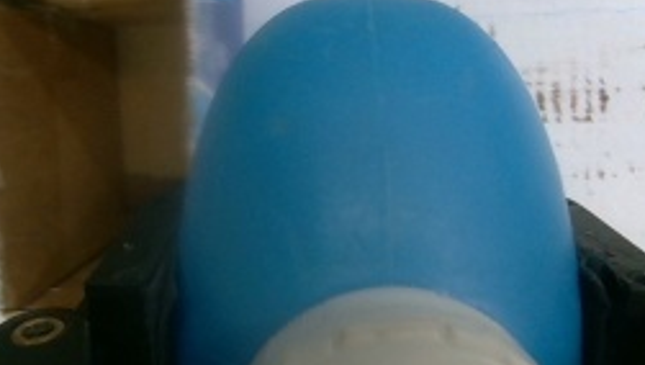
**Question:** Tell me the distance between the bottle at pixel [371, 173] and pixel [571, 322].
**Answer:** About 3.6 centimetres.

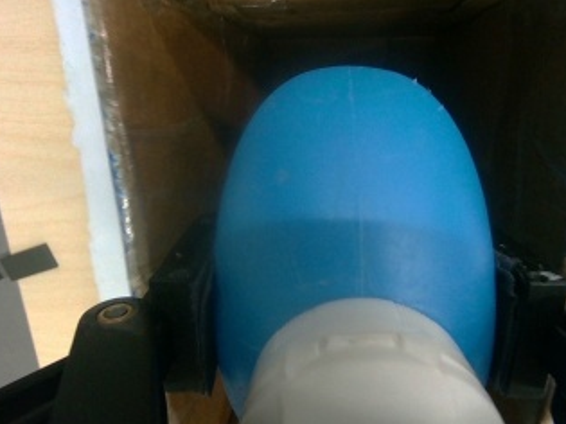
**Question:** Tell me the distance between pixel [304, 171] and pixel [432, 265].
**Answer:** About 2.9 centimetres.

